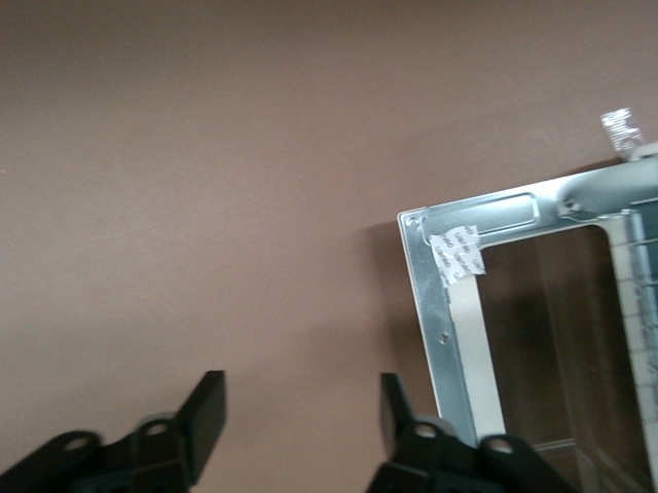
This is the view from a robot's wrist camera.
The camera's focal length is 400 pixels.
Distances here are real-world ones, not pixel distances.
From point (243, 277) to point (549, 275) it is 22.6 cm.
The segment joining point (231, 355) and point (379, 243) has a length of 13.6 cm.
A string stretched from point (83, 49) to point (28, 290) would measure 17.9 cm.
The camera sees point (549, 275) at a depth of 29.1 cm.
From the viewpoint of this photo, point (74, 230) is 28.5 cm away.
Point (243, 277) is at a depth of 28.9 cm.
